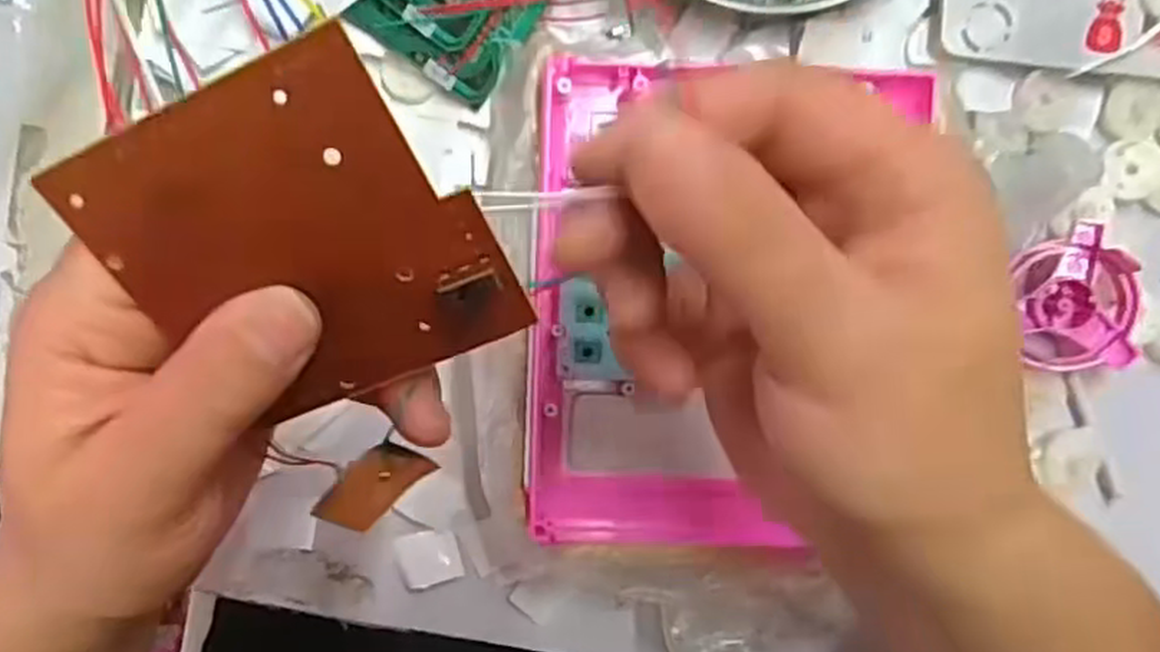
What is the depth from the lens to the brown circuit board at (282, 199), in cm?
17.4
